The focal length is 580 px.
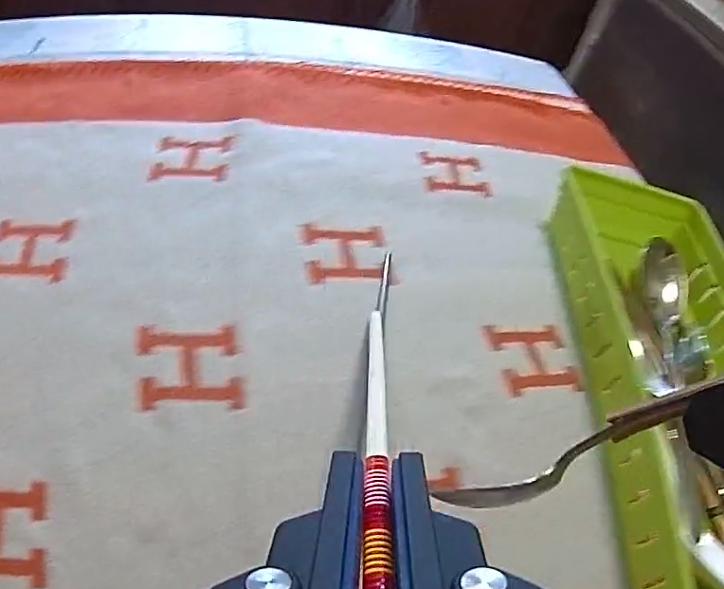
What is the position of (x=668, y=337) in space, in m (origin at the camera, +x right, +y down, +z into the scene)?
(0.187, 0.025, 0.320)

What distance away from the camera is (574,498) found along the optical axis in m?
0.249

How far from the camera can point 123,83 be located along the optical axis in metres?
0.389

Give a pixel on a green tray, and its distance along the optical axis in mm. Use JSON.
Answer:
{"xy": [575, 208], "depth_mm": 328}

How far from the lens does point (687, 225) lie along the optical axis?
375 mm

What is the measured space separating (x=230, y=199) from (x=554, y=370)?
0.673 ft

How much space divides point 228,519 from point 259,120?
10.64 inches

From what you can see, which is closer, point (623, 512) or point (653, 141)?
point (623, 512)

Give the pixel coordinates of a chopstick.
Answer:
(376, 378)

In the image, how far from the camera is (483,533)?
0.753ft

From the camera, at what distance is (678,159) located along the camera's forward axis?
76.4 centimetres

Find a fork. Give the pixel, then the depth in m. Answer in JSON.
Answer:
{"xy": [502, 495], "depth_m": 0.243}

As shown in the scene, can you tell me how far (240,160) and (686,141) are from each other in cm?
69.5

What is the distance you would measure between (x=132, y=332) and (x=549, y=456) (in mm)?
206

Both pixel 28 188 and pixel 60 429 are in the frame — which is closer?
pixel 60 429

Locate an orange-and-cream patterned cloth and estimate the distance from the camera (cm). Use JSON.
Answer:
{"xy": [63, 331], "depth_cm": 24.9}

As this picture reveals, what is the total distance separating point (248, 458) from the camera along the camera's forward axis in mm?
232

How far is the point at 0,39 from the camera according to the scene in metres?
0.414

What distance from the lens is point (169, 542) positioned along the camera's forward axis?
0.656 ft

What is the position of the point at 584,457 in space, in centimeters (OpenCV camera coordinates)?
(10.9, 8.0, 26.5)

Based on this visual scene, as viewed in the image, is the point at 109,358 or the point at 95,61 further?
the point at 95,61
